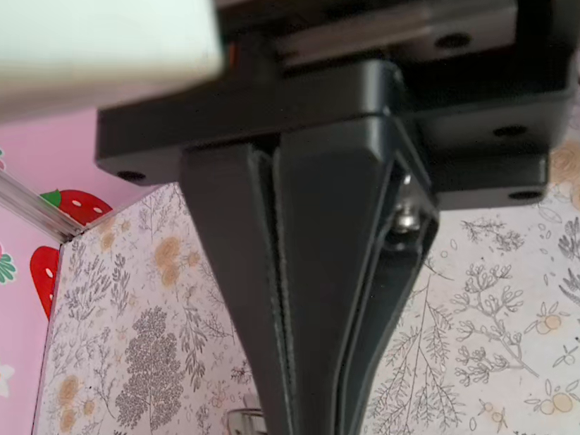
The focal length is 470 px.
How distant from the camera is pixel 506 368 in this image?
14.34 inches

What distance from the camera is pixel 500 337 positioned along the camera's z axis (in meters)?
0.379

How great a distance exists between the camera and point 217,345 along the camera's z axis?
0.511m

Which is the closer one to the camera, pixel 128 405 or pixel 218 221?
pixel 218 221

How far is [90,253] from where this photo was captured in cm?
73.1

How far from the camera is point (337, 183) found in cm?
9.0

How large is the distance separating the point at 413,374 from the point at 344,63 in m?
0.345

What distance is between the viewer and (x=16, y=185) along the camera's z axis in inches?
29.59

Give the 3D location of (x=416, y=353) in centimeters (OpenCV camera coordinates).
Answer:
(10.8, 11.1, 40.2)

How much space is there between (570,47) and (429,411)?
33.5 cm

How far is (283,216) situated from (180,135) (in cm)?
3.0

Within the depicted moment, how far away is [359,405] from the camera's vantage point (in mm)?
112

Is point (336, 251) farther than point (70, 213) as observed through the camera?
No

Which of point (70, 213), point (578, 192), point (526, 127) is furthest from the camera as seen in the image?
point (70, 213)

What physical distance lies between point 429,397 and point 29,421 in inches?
22.13

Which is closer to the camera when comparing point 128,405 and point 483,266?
point 483,266

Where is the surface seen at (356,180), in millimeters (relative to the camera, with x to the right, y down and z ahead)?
(12, -5, 89)

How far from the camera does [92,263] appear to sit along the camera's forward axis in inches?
28.12

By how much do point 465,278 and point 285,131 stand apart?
14.35 inches

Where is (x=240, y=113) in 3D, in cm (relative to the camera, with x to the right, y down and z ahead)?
(-1.0, -1.9, 9.9)

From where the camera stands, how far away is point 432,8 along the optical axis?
0.091m

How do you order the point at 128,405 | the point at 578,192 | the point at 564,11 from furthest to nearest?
the point at 128,405, the point at 578,192, the point at 564,11

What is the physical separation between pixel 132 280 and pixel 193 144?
0.584 meters
